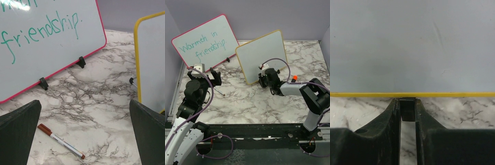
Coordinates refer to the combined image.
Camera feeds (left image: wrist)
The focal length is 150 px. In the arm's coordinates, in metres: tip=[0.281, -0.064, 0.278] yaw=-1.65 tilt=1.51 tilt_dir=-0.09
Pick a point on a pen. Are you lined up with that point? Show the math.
Pen: pixel (61, 141)
Where the gripper would land if it went straight down: (68, 156)
Offset right in the image ≈ -0.021 m
Offset up in the image ≈ 0.031 m
Image right, in the arm's axes = (cos(yaw), sin(yaw)) = (cos(-1.65), sin(-1.65)) = (-0.079, -0.997)
Image up, in the arm's axes = (-sin(yaw), cos(yaw)) = (0.997, -0.079)
Move = offset right × image right + offset up × image up = -0.021 × (-0.079, -0.997) + 0.031 × (0.997, -0.079) = (0.033, 0.018) m
Goal = tip + move = (0.281, -0.064) + (0.033, 0.018) = (0.314, -0.046) m
Distance to move = √(0.033² + 0.018²) = 0.038 m
Lined up (within 0.02 m)? 0.038 ≥ 0.02, so no
